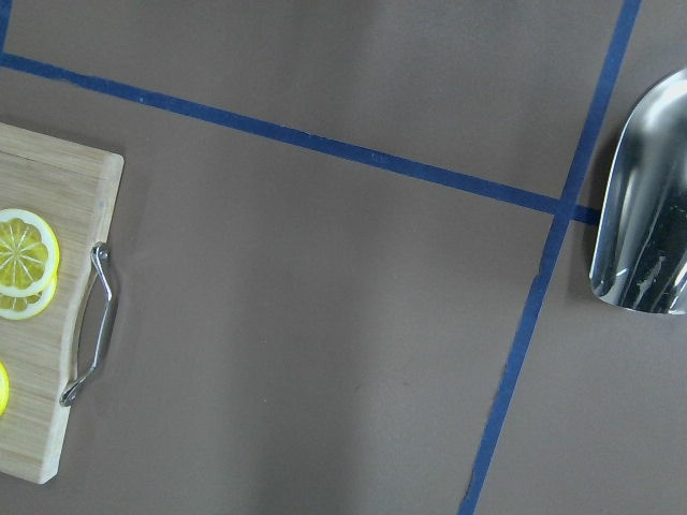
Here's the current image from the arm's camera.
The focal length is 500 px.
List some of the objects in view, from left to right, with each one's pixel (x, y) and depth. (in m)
1. yellow lemon slice: [4, 387], 0.340 m
2. yellow lemon slice: [11, 308], 0.334 m
3. yellow lemon slice: [29, 248], 0.327 m
4. wooden tray: [73, 187], 0.327 m
5. metal scoop: [640, 260], 0.292 m

